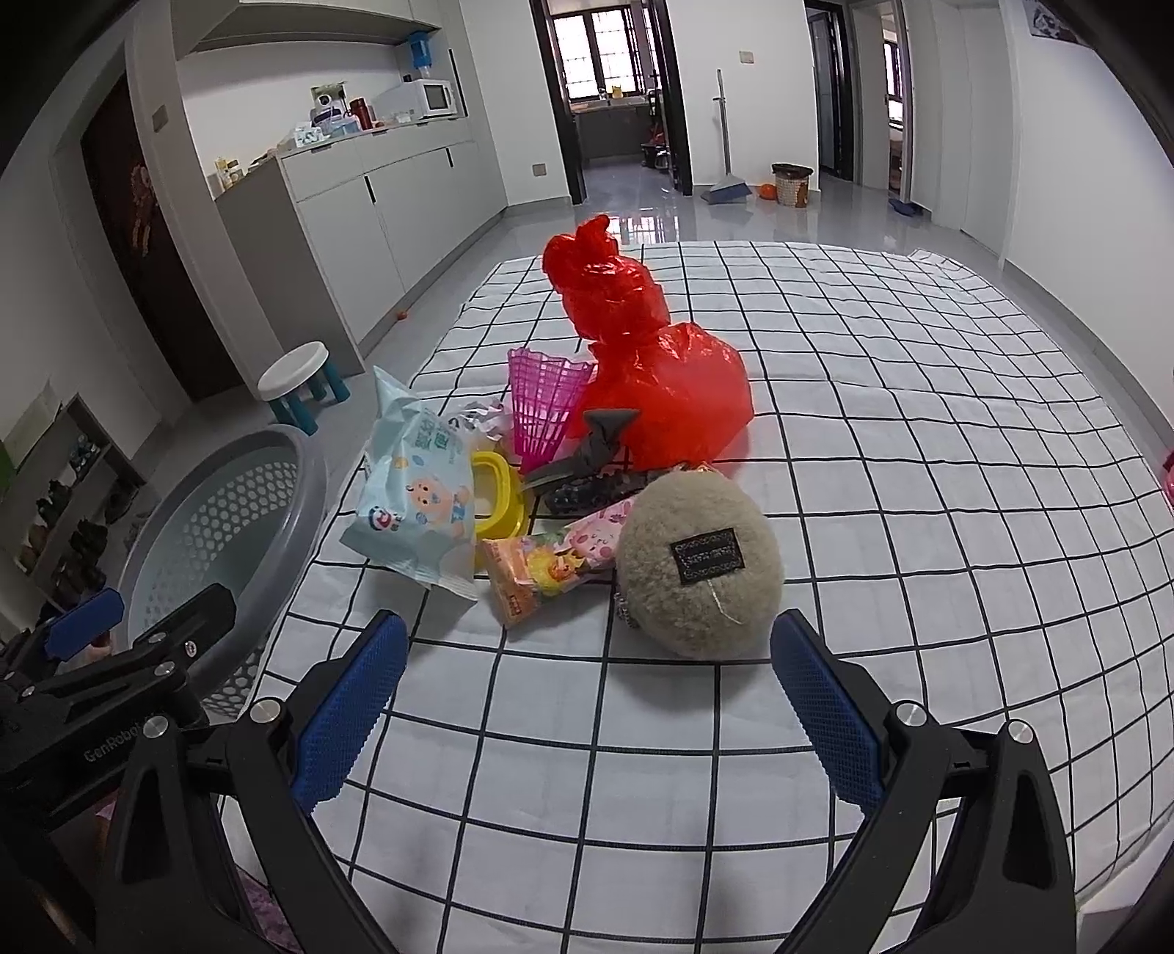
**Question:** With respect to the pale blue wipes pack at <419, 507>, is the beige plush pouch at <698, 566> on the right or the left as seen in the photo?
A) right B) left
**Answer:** A

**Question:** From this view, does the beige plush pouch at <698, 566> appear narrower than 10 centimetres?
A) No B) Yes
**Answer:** B

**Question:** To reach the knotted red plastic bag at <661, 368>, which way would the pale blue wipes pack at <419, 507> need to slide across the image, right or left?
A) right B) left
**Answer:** A

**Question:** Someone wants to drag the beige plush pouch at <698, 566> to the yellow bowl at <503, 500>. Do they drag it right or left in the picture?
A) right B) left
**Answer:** B

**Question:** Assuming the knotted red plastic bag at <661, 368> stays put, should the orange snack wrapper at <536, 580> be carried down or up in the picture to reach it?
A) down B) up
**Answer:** B

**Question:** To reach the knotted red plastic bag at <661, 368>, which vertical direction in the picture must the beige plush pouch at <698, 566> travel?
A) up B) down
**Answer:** A

